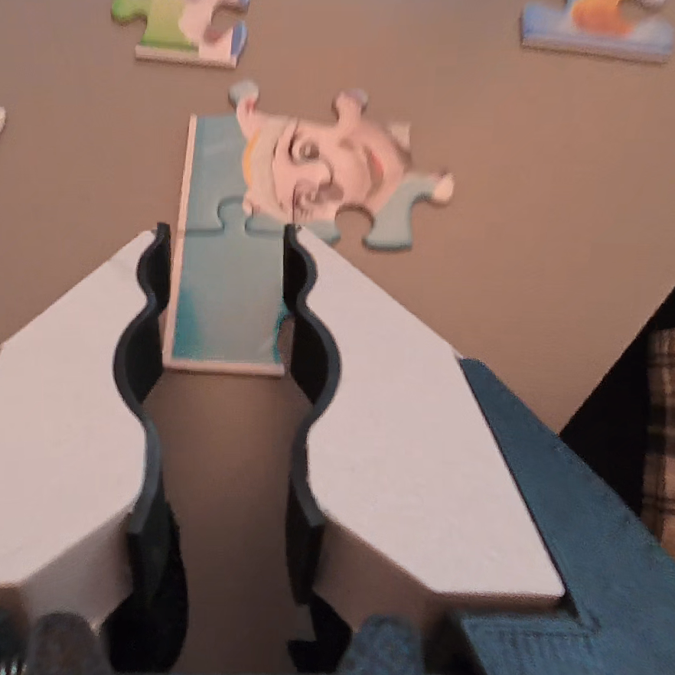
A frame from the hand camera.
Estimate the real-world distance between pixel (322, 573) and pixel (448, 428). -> 1.0 inches
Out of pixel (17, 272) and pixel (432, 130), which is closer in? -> Pixel (17, 272)
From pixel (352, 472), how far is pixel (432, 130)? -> 5.4 inches
